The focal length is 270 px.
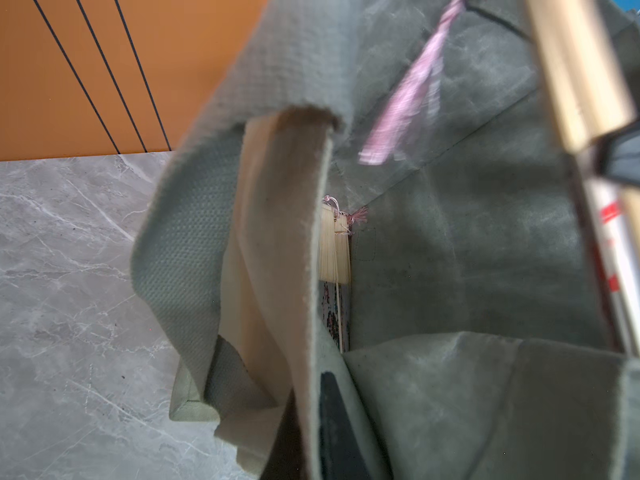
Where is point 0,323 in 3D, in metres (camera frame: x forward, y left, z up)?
(0.273, 0.330, -0.080)

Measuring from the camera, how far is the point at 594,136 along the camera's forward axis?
0.094 m

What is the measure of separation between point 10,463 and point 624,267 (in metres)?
0.420

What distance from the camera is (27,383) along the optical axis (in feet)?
0.826

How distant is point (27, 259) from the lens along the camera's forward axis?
0.308 metres

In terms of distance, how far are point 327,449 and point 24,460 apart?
327 mm

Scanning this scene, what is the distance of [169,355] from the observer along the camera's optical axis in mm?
282

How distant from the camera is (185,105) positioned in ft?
1.236

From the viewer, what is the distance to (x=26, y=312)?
0.922 ft

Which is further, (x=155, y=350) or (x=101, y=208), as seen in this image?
(x=101, y=208)

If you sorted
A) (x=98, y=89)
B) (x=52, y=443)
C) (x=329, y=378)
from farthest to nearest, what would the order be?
1. (x=98, y=89)
2. (x=52, y=443)
3. (x=329, y=378)

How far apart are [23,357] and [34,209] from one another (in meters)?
0.183

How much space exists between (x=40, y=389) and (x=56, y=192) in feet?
0.787

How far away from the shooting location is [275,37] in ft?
0.184

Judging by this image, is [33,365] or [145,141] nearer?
[33,365]

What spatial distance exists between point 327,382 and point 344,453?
1.9 cm

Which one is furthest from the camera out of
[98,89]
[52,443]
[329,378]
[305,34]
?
[98,89]

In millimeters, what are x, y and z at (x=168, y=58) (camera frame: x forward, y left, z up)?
(327, 188, 211)

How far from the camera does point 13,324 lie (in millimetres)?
274

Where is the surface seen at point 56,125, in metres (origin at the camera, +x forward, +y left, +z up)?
(0.352, 0.354, 0.144)

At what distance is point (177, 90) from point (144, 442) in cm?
38.1

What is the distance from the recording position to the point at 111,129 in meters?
0.375

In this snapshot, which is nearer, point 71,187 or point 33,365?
point 33,365
